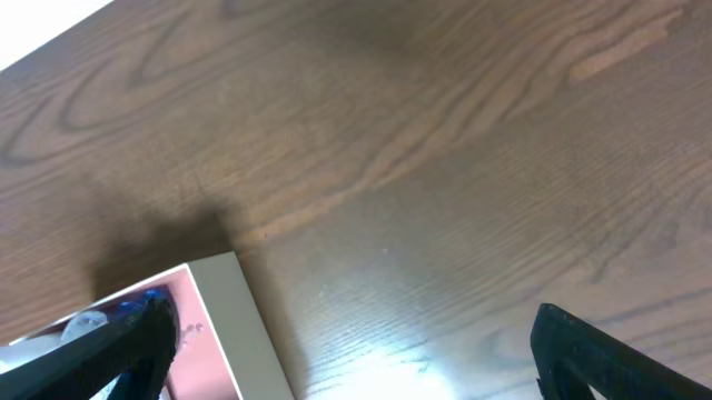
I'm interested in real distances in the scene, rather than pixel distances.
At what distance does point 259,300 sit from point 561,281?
1.008 feet

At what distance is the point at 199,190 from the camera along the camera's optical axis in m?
0.405

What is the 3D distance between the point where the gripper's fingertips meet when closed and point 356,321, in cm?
29.5

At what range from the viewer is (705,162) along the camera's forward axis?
33.5 cm

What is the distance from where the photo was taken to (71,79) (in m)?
0.435

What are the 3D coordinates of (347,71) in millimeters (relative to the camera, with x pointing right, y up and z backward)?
(-5, 136, -388)

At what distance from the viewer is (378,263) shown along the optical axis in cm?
37.4

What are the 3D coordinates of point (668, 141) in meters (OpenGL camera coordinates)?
(0.301, 0.054, -0.341)

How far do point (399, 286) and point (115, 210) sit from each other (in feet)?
1.110

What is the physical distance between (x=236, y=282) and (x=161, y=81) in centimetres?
25.0

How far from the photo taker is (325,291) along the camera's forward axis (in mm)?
380

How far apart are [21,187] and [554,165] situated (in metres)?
0.610

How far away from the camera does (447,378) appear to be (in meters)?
0.359

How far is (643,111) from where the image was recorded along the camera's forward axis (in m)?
0.345

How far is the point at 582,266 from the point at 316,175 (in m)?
0.279

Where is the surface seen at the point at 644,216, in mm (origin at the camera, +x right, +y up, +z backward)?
(278, -17, -341)

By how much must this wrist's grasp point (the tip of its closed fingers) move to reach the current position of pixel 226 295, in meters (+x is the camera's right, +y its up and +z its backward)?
(-0.121, -0.058, -0.251)

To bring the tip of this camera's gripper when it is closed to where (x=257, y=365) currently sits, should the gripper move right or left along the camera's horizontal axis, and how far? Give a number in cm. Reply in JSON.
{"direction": "left", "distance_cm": 9.1}

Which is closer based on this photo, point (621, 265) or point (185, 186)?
point (621, 265)

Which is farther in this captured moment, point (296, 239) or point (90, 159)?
point (90, 159)

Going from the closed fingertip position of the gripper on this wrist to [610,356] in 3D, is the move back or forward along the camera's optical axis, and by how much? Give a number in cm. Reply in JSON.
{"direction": "back", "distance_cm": 2.7}

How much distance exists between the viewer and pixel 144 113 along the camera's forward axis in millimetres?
419

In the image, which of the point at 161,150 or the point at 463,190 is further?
the point at 161,150

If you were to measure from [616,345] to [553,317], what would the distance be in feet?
0.055

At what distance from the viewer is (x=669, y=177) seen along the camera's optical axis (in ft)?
1.113
